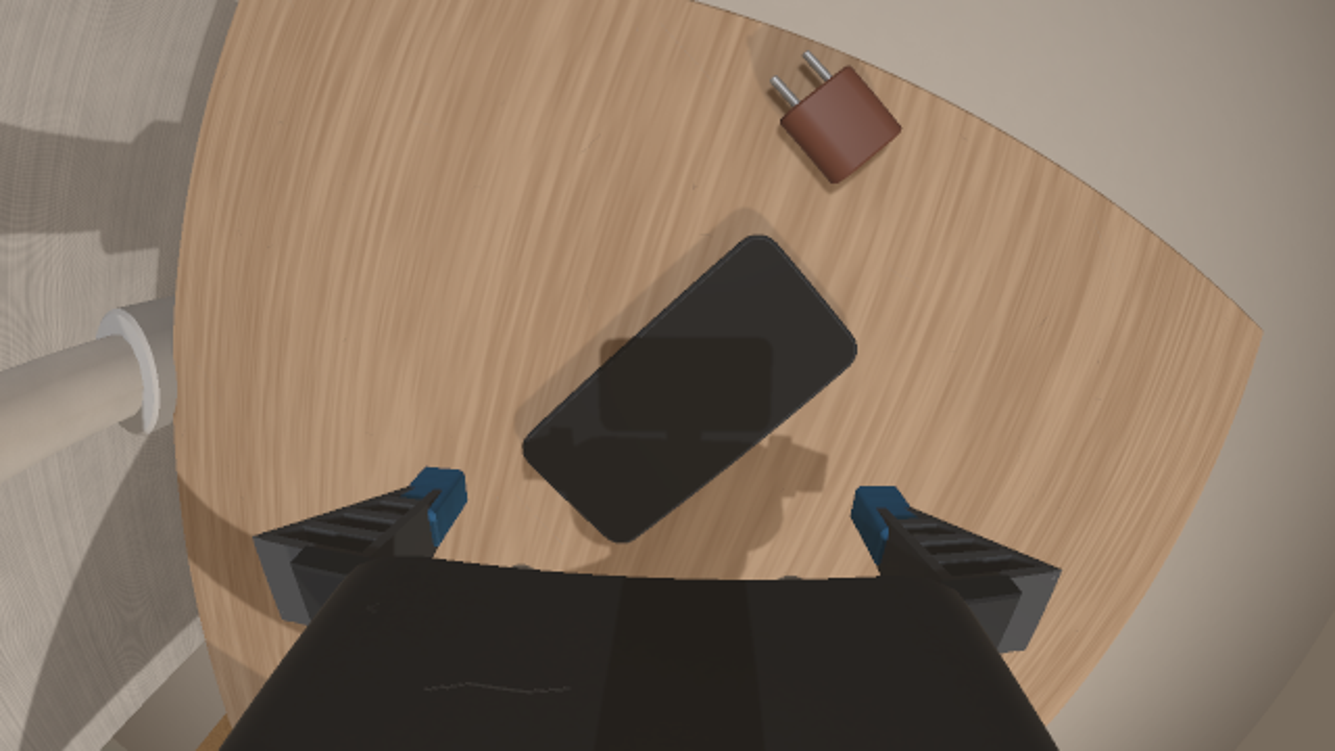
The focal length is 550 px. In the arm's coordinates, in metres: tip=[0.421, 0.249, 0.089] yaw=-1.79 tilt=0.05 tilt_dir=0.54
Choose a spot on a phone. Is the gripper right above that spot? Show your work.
Phone: at (691, 391)
Where the gripper would land: (675, 360)
Error right in the picture ≈ 0.007 m
Error up in the picture ≈ -0.014 m
Picture right, in the arm's axes = (cos(yaw), sin(yaw)) = (cos(-1.79), sin(-1.79)) = (-0.217, -0.976)
Picture up, in the arm's axes = (-sin(yaw), cos(yaw)) = (0.976, -0.217)
Move = error right * picture right + error up * picture up = 0.007 * (-0.217, -0.976) + (-0.014) * (0.976, -0.217) = (-0.015, -0.004) m
Target = tip + move = (0.421, 0.249) + (-0.015, -0.004) = (0.406, 0.245) m
Length of the move = sqrt((-0.015)^2 + (-0.004)^2) = 0.016 m
Lined up (within 0.02 m)? 0.016 < 0.02, so yes
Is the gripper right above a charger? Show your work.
Charger: at (837, 122)
Where the gripper would land: (675, 360)
Error right in the picture ≈ 0.061 m
Error up in the picture ≈ 0.105 m
Picture right, in the arm's axes = (cos(yaw), sin(yaw)) = (cos(-1.79), sin(-1.79)) = (-0.217, -0.976)
Picture up, in the arm's axes = (-sin(yaw), cos(yaw)) = (0.976, -0.217)
Move = error right * picture right + error up * picture up = 0.061 * (-0.217, -0.976) + 0.105 * (0.976, -0.217) = (0.089, -0.082) m
Target = tip + move = (0.421, 0.249) + (0.089, -0.082) = (0.510, 0.167) m
Length of the move = sqrt(0.089^2 + (-0.082)^2) = 0.121 m
Lined up (within 0.02 m)? 0.121 >= 0.02, so no
